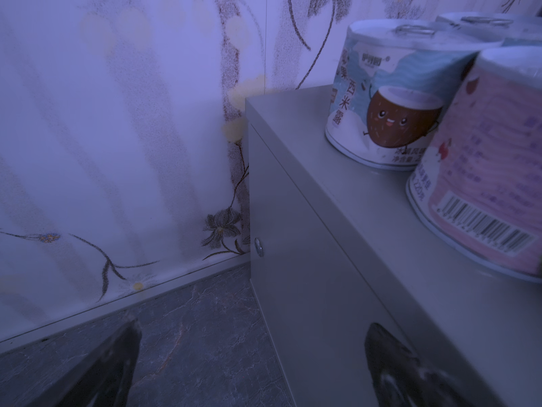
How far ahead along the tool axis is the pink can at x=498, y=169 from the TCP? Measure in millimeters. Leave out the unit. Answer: 16
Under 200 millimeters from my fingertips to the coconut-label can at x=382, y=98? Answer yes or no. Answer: Yes.
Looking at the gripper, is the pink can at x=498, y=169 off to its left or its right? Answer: right
